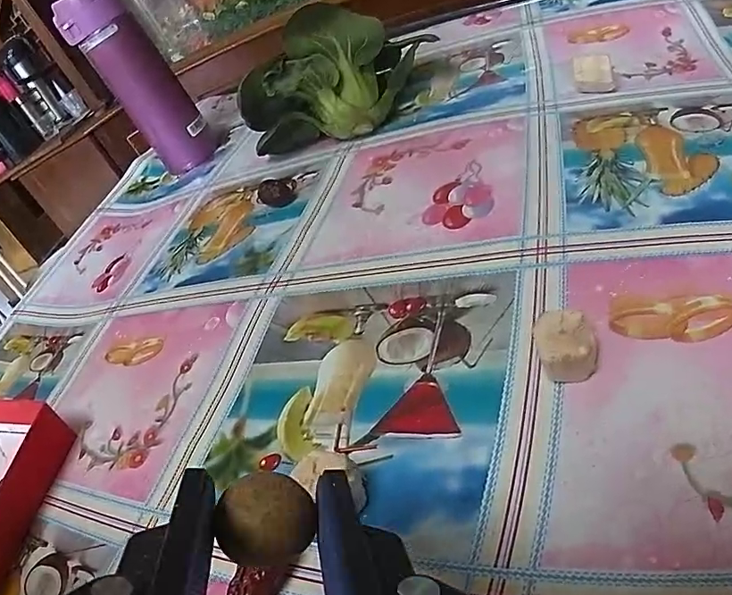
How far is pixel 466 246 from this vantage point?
0.26 metres

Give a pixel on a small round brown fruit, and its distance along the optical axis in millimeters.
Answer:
(267,527), 104 millimeters

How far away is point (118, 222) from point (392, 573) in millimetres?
500

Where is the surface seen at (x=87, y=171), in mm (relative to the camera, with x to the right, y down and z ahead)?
(-810, -390, 1453)

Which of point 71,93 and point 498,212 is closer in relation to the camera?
point 498,212

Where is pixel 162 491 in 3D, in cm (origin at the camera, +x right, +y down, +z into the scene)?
(-8.8, 8.5, 21.8)

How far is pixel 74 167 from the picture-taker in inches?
56.88

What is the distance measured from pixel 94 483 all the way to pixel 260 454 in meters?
0.10

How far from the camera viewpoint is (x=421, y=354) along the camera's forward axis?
222mm

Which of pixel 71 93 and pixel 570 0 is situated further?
pixel 71 93

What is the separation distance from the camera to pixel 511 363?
7.94 inches

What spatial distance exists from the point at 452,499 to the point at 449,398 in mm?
43

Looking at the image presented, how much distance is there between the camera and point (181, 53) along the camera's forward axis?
1.38 metres

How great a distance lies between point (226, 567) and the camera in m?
0.18

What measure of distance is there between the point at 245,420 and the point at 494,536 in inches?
4.90

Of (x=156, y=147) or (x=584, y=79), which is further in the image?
(x=156, y=147)

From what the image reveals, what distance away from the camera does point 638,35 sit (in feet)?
1.17

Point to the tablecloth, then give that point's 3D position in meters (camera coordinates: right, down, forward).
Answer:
[718, 454], at (0.113, 0.045, 0.142)

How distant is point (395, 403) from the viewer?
0.21 m

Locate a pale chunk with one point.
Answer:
[566, 347]
